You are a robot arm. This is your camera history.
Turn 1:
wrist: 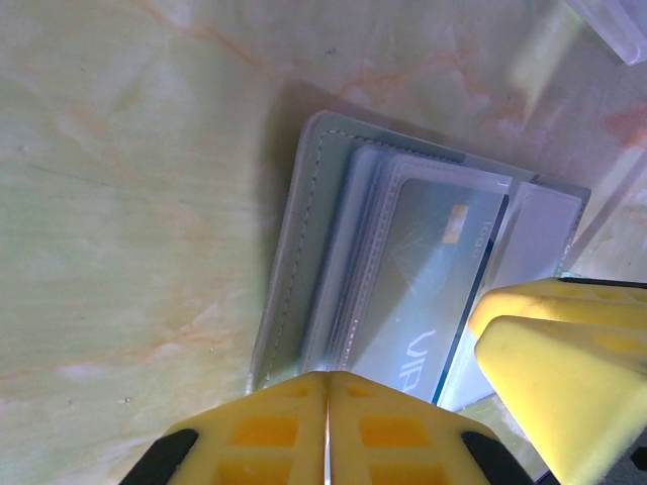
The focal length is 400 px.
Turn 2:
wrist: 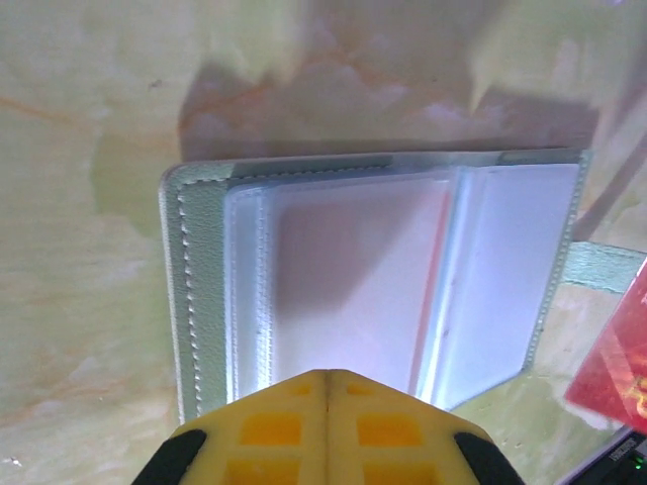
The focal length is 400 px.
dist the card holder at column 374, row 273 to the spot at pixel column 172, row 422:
6.3 centimeters
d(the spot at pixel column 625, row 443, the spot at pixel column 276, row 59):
46.2 centimeters
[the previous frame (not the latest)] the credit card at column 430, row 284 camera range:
10.7 centimeters
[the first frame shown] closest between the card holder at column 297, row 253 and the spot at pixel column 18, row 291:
the spot at pixel column 18, row 291
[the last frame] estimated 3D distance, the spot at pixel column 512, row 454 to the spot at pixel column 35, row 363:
24.8 centimeters
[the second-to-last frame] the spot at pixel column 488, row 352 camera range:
10.9 centimeters
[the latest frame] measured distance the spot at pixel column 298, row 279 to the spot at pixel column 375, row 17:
6.3 centimeters
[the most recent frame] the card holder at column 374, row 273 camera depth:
10.5 centimeters
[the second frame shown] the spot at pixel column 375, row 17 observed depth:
9.1 centimeters
